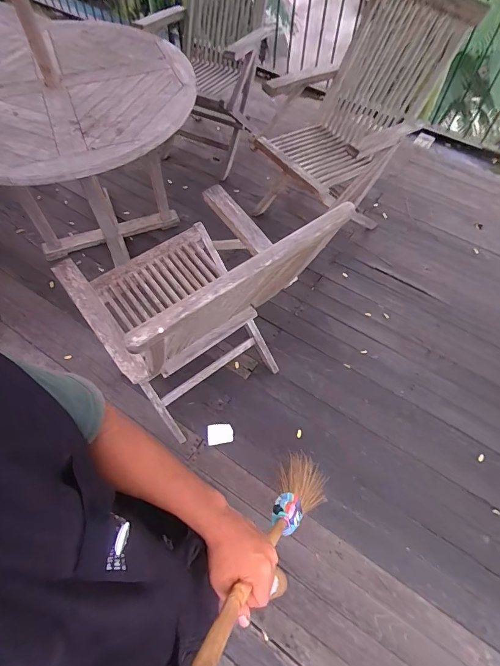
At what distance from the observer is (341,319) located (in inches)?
69.19

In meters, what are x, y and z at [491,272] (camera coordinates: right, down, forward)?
(1.332, -0.335, 2.009)

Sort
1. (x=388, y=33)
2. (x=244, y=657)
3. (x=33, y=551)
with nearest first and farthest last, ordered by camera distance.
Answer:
1. (x=33, y=551)
2. (x=244, y=657)
3. (x=388, y=33)

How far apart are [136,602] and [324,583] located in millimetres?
1135

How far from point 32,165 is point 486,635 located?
202.7 cm

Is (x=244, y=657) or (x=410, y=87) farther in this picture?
(x=410, y=87)

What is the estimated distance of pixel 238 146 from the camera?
91.24 inches

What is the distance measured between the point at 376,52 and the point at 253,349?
4.748 feet

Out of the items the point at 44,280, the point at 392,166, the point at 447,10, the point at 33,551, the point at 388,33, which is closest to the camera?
the point at 33,551

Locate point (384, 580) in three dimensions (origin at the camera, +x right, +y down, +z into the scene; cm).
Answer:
(45.1, 83.1, 122.6)

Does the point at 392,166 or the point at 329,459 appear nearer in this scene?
the point at 329,459

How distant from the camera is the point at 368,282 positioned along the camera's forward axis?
188.5 cm

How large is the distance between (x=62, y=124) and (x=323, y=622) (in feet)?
5.819

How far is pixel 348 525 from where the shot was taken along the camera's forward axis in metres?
1.315

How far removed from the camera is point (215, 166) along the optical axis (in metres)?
2.321

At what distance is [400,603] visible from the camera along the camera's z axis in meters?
1.197

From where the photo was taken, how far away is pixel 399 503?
4.465ft

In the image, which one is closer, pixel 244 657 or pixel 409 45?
pixel 244 657

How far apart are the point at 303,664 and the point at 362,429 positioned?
2.591 ft

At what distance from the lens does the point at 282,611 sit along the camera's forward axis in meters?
1.194

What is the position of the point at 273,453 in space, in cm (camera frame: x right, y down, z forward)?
(9.2, 46.9, 142.2)

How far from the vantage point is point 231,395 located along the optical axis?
152.8 centimetres

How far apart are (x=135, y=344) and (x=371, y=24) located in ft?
6.163
